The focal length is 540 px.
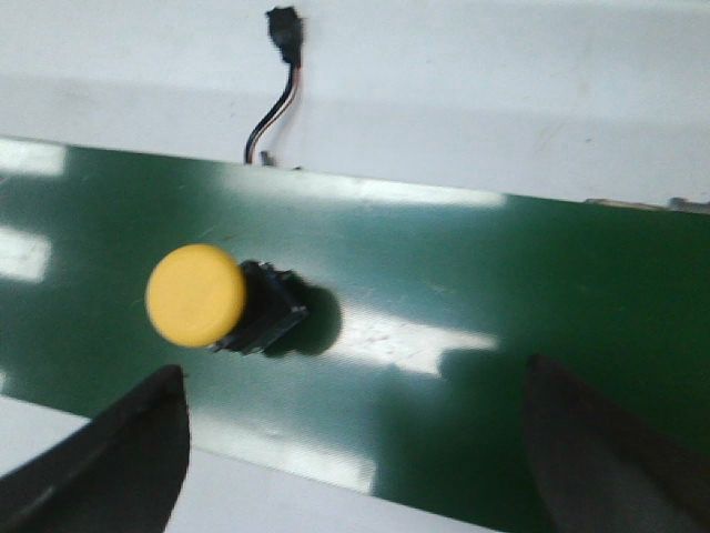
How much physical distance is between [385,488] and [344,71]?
0.256 metres

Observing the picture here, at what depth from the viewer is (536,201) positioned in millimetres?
249

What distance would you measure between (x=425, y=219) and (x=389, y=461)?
0.363 ft

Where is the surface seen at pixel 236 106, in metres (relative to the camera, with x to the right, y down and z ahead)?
(-0.079, -0.101, 0.377)

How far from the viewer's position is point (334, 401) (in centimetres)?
25.3

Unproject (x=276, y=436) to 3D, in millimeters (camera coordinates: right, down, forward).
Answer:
(-35, 85, 256)

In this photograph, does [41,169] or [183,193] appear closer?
[183,193]

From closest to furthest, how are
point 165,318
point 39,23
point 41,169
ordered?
point 165,318 → point 41,169 → point 39,23

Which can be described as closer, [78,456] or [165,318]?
[78,456]

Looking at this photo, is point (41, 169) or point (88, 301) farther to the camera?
point (41, 169)

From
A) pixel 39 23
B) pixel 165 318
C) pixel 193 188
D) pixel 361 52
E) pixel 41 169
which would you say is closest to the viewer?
pixel 165 318

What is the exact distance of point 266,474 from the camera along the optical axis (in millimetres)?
325

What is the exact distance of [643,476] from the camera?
72 mm

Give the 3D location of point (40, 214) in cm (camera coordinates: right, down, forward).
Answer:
(-17.6, -2.2, 31.2)

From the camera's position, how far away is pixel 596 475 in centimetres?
8.5

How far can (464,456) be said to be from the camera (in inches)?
9.28

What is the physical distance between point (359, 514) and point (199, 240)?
0.579ft

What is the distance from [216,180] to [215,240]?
3.2cm

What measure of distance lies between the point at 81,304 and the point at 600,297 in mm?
258

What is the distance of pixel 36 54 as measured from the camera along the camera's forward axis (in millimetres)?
428

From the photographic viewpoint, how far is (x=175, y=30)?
0.403 m

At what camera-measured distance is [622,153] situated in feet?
1.023
